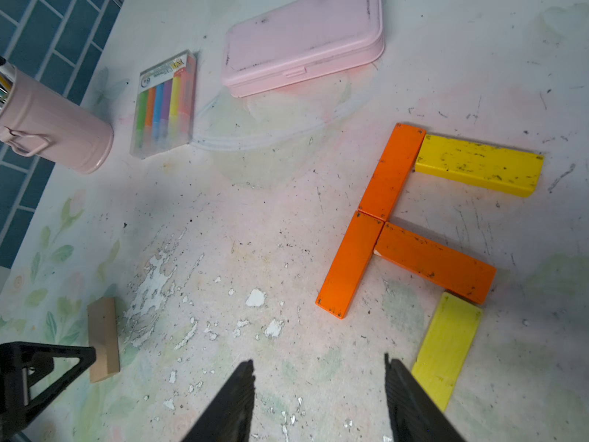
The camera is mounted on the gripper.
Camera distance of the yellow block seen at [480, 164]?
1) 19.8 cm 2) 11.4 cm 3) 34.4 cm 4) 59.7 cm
1)
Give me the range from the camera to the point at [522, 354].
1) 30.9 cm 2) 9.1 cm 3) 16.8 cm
3)
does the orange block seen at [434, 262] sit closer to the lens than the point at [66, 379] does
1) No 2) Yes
2)
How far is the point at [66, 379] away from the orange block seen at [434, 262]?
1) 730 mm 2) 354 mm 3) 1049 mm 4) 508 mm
2)
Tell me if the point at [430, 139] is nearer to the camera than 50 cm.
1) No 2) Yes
2)
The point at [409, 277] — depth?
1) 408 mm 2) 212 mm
2)
